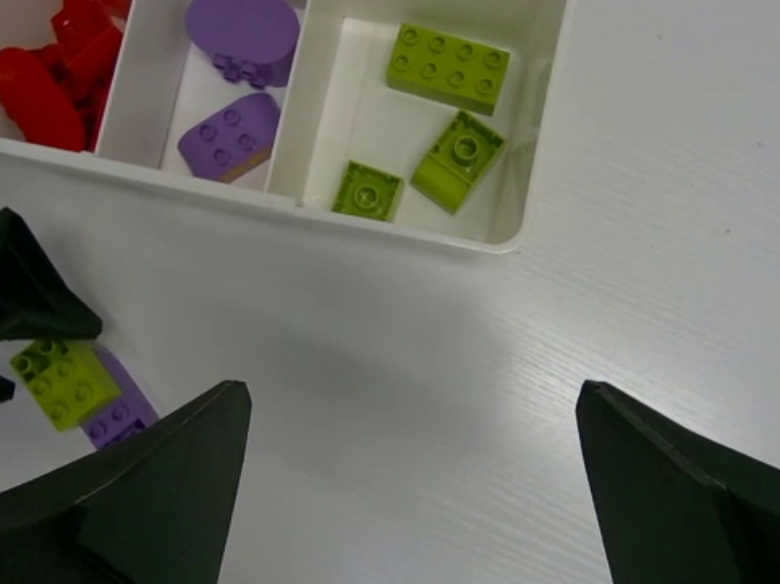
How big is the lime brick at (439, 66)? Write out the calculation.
Physical span ≈ 6.4 cm
Edges: (391, 52), (502, 84)
Apparent span = √((502 − 391)² + (84 − 52)²) = 116 px
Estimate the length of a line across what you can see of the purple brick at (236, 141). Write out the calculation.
Physical span ≈ 3.5 cm
Edges: (218, 111), (253, 168)
Apparent span = √((253 − 218)² + (168 − 111)²) = 67 px
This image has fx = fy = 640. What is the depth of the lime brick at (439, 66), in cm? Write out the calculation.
Depth = focal length × physical span ÷ apparent span = 640 × 6.4 ÷ 116 = 35.3 cm
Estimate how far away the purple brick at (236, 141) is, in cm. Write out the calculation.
Depth = focal length × physical span ÷ apparent span = 640 × 3.5 ÷ 67 = 33.4 cm
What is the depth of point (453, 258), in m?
0.367
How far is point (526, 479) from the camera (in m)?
0.358
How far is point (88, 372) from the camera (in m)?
0.340
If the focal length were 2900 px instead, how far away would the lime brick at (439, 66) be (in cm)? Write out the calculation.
Depth = focal length × physical span ÷ apparent span = 2900 × 6.4 ÷ 116 = 160.0 cm
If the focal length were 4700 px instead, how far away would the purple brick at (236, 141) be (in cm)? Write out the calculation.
Depth = focal length × physical span ÷ apparent span = 4700 × 3.5 ÷ 67 = 245.5 cm
